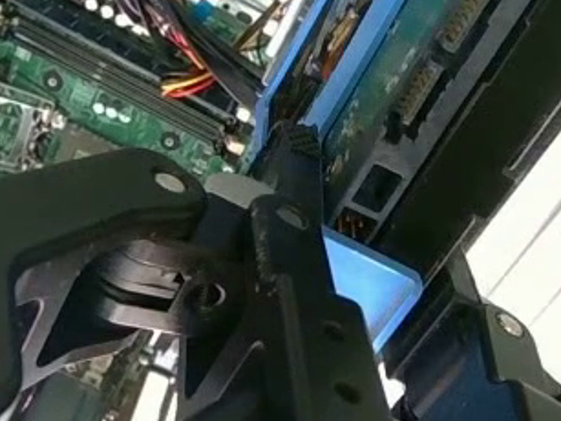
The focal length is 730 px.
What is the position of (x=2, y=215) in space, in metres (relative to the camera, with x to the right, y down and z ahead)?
(-0.033, 0.001, 0.086)

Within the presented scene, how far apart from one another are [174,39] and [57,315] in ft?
0.909

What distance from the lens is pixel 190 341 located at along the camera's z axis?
0.111m

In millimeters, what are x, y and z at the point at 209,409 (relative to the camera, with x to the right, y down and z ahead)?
(-8, 22, 80)

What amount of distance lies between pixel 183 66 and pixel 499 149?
30.1cm

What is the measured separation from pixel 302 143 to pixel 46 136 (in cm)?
33.0

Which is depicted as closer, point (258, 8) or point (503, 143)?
point (503, 143)

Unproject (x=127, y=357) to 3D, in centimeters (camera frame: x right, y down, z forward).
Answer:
(-10.7, 10.4, 51.1)

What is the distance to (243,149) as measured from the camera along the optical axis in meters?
0.419

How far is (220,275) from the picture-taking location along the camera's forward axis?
10.9cm

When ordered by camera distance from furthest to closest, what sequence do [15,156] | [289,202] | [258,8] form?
[15,156] → [258,8] → [289,202]

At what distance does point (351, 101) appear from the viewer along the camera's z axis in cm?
14.6

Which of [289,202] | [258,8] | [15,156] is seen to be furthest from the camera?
[15,156]

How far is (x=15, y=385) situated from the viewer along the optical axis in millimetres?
67

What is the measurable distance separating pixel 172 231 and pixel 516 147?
5.9 centimetres

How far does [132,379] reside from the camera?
19.79 inches

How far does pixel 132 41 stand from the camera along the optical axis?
1.325 ft

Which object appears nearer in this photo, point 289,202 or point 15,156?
point 289,202

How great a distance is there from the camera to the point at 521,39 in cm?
11.5

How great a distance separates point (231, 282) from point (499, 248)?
0.393 m

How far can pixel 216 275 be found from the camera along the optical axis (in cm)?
10.9

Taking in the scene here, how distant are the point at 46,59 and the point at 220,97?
102 millimetres
